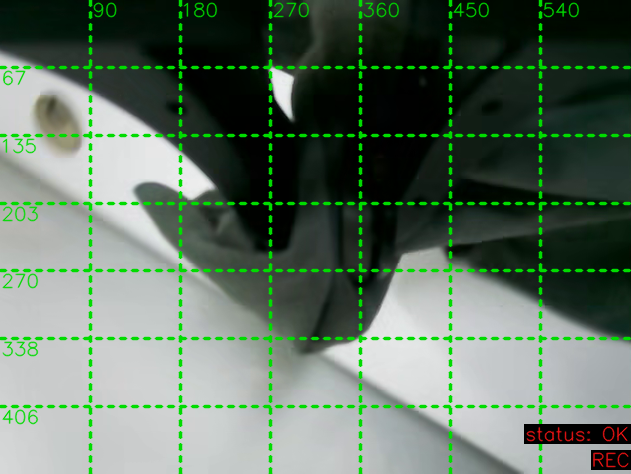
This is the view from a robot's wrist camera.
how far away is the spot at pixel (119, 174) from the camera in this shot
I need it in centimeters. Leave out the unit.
43.2
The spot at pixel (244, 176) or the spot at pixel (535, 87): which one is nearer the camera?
spot at pixel (535, 87)
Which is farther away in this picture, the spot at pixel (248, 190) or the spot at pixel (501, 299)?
spot at pixel (501, 299)
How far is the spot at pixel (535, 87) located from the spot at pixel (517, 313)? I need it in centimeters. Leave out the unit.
35.4
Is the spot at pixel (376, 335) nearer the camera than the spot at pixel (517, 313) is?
No
